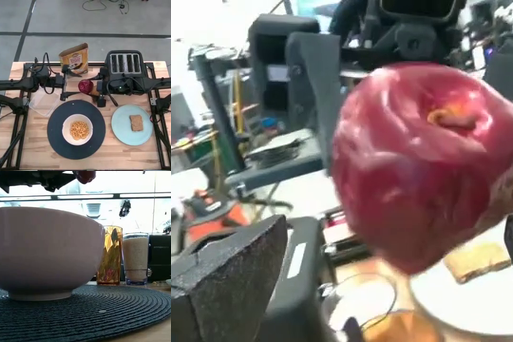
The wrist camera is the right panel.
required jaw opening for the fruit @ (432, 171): 6.5cm
